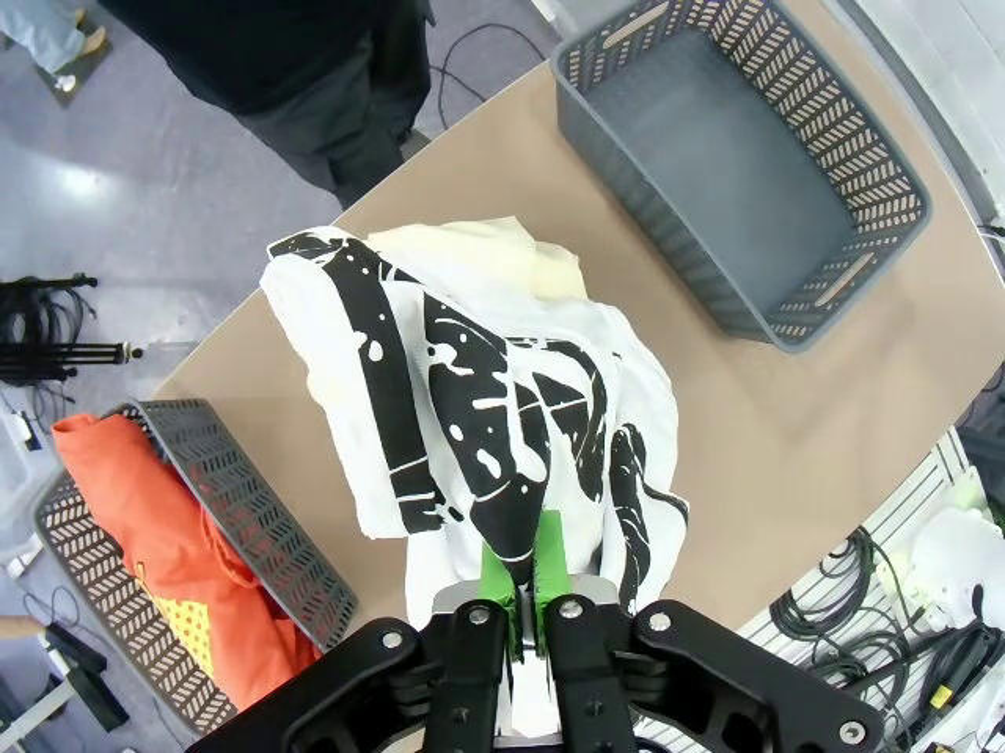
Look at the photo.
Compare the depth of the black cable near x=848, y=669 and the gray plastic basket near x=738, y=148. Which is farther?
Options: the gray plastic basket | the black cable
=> the black cable
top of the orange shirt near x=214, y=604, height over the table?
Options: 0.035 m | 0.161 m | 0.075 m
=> 0.161 m
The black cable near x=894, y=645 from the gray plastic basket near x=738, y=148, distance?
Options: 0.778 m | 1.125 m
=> 0.778 m
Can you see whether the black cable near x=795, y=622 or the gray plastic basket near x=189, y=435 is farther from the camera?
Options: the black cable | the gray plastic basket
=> the black cable
